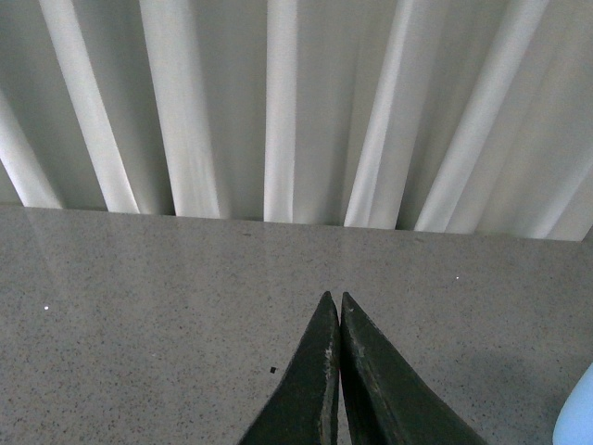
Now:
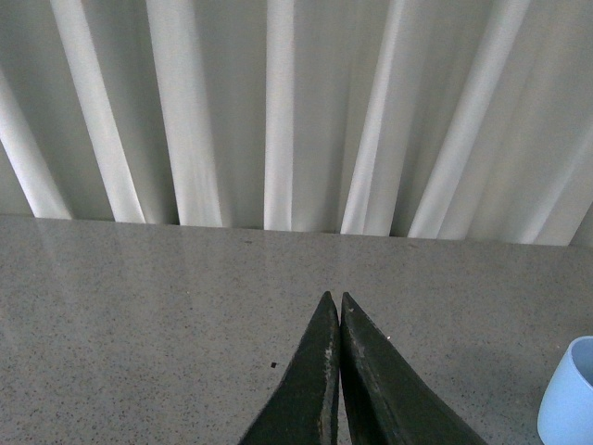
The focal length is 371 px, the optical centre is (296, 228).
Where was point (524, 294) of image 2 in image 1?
[537, 293]
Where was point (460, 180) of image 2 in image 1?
[471, 172]
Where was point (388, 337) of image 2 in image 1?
[391, 339]
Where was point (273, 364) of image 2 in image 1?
[273, 369]
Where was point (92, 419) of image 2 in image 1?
[79, 429]
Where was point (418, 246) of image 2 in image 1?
[425, 240]
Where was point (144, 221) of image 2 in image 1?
[137, 210]
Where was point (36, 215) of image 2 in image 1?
[25, 204]
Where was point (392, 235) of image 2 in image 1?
[398, 228]
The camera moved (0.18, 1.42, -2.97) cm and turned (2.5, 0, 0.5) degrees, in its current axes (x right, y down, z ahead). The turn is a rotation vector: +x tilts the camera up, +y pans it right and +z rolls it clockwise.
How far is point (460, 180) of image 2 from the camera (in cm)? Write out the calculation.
Same point in image 1: (471, 172)
Lens distortion: small
Without the rotation = (471, 172) rotated by (-2.5, 0, -0.5) degrees = (470, 187)
Parallax in x = 470 - 460 = 10 px
Pixels from centre = 470 - 296 = 174 px
Depth = (focal length · move right - pixels from centre · move ahead) / parallax = (371 · 0.18 - 174 · (-2.97)) / 10 = (66.78 - (-516.78)) / 10 = 583.56 / 10 = 58.4 cm
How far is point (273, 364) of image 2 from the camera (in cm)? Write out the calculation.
Same point in image 1: (273, 369)
Lens distortion: small
Without the rotation = (273, 369) rotated by (-2.5, 0, -0.5) degrees = (274, 388)
Parallax in y = 388 - 364 = 24 px
Pixels from centre = 388 - 228 = 160 px
Depth = (focal length · move down - pixels from centre · move ahead) / parallax = (371 · 1.42 - 160 · (-2.97)) / 24 = (526.82 - (-475.2)) / 24 = 1002.02 / 24 = 41.8 cm
